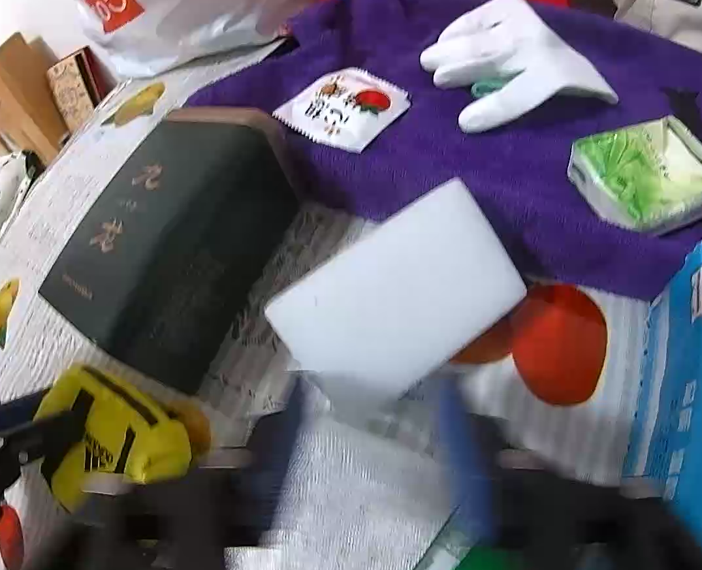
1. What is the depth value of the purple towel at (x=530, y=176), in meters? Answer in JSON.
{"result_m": 0.182}
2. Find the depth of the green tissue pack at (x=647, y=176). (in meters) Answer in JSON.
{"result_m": 0.140}
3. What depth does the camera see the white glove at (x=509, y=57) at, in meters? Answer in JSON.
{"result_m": 0.190}
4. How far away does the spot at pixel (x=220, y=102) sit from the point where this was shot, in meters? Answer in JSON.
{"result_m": 0.223}
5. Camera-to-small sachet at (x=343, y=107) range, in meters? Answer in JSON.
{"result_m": 0.224}
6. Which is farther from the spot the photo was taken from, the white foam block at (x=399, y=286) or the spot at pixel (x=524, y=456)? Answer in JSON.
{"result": "white foam block at (x=399, y=286)"}
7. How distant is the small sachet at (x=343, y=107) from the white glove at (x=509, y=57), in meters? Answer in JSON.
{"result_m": 0.103}
